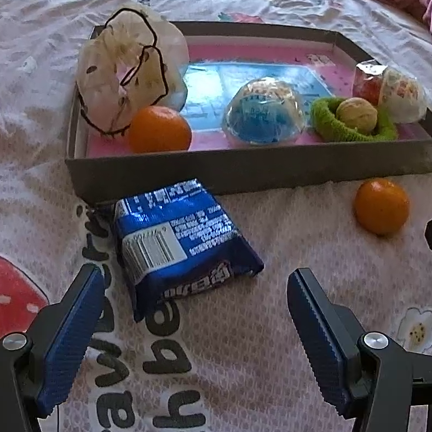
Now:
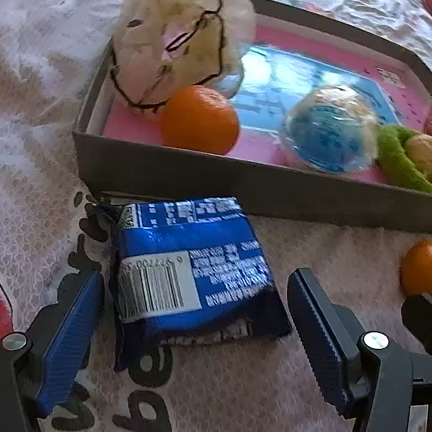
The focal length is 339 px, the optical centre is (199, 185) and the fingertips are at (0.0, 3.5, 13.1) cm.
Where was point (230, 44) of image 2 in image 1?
[170, 68]
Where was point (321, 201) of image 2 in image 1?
[270, 169]
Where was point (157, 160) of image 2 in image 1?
[132, 168]
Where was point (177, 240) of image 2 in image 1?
[159, 216]
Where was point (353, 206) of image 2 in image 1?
[298, 168]
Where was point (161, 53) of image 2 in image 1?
[117, 89]
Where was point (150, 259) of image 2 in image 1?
[143, 232]
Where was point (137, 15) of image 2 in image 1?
[90, 62]
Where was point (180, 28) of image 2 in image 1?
[128, 64]
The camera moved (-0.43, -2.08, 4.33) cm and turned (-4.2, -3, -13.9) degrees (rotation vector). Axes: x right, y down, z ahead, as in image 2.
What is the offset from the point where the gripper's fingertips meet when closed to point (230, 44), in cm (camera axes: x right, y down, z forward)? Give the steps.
Same point in image 1: (170, 68)
Lens distortion: too large to triangulate
Estimated depth: about 19.1 cm
Right of the camera: about 1.9 cm
Down from the camera: about -8.5 cm
From the fingertips = (right, down, depth) - fingertips = (1.9, -8.5, 19.1) - (0.0, 3.5, 13.1) = (1.9, -12.0, 6.0) cm
Between the fingers? no
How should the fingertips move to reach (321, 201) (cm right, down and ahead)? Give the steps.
Same point in image 1: (270, 169)
Lens distortion: small
Corrected for the turn = (270, 169) rotated by (4.2, 3, 13.9) degrees = (294, 164)
Parallax in y = 164 - 201 = -37 px
Pixels from centre = 164 - 185 = -21 px
Depth = (focal length * move down - pixels from centre * move ahead) / parallax = (339 * (-2.08) - (-21) * 4.33) / (-37) = (-705.12 - (-90.93)) / (-37) = -614.19 / (-37) = 16.6 cm
Right of the camera: about 6.3 cm
Down from the camera: about 0.8 cm
From the fingertips = (right, down, depth) - fingertips = (6.3, 0.8, 16.6) - (0.0, 3.5, 13.1) = (6.3, -2.7, 3.5) cm
Between the fingers? no
